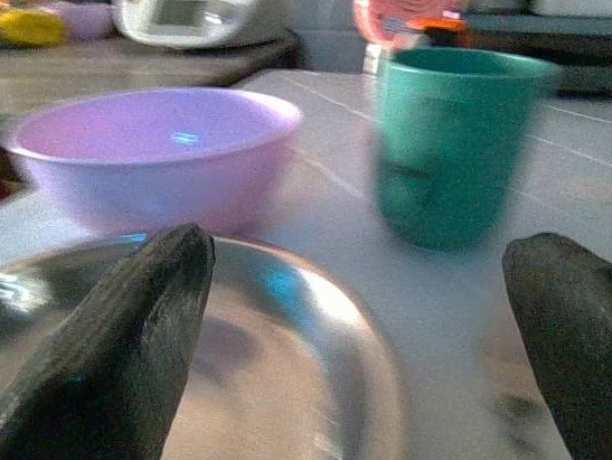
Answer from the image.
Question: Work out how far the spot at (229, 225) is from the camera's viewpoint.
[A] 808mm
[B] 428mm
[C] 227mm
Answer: C

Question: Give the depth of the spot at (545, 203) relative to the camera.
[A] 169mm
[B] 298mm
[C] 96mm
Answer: B

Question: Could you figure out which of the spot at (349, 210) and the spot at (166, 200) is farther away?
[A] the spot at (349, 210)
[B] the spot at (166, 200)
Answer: A

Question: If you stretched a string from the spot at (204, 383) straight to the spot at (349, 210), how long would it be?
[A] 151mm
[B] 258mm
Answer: A

